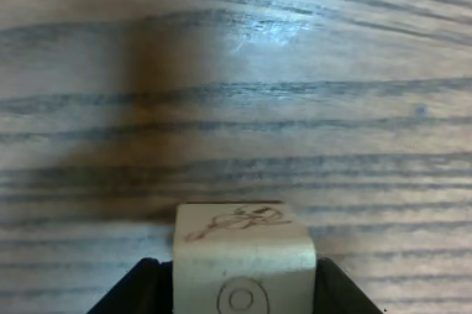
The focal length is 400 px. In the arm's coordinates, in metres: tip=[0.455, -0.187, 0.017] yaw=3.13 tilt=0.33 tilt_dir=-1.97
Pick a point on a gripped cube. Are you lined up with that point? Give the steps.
Gripped cube: at (242, 244)
Where the gripper would land: (223, 281)
Error right in the picture ≈ 0.003 m
Error up in the picture ≈ 0.013 m
Picture right, in the arm's axes = (cos(yaw), sin(yaw)) = (cos(3.13), sin(3.13)) = (-1.000, 0.012)
Picture up, in the arm's axes = (-sin(yaw), cos(yaw)) = (-0.012, -1.000)
Move = error right × picture right + error up × picture up = 0.003 × (-1.000, 0.012) + 0.013 × (-0.012, -1.000) = (-0.003, -0.013) m
Target = tip + move = (0.455, -0.187) + (-0.003, -0.013) = (0.452, -0.200) m
Distance to move = √((-0.003)² + (-0.013)²) = 0.013 m
Lined up (within 0.02 m)? 0.013 < 0.02, so yes
